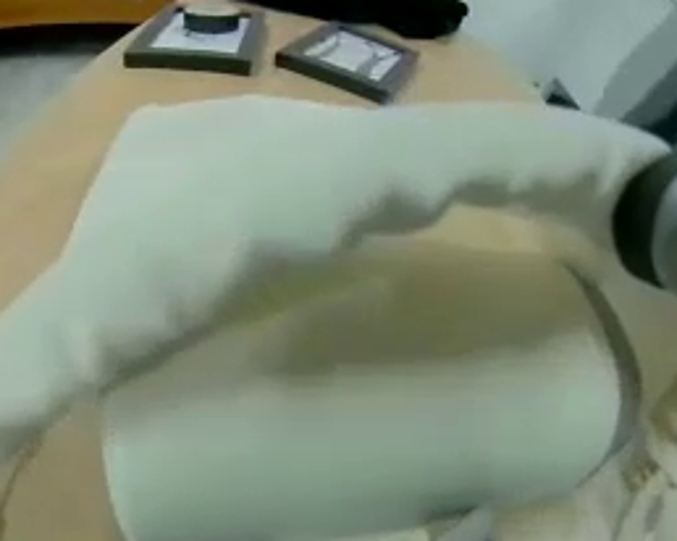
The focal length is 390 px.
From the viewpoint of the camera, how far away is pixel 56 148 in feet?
0.82

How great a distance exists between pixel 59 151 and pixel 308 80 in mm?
222

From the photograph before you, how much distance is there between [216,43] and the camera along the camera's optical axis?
373 millimetres

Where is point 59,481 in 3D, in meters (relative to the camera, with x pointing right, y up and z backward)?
(-0.113, -0.075, -0.124)

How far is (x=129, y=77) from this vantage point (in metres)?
0.33

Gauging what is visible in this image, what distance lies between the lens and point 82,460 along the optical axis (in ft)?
0.43

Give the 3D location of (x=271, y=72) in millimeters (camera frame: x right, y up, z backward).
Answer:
(-62, 187, -375)

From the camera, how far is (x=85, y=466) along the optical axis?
0.13m

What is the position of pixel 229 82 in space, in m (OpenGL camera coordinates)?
(-0.093, 0.165, -0.346)

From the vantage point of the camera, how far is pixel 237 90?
0.34m

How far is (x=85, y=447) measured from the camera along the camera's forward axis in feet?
0.44

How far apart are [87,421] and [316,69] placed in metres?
0.35

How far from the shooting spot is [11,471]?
0.399 feet

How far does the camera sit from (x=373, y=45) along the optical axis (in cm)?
45.6
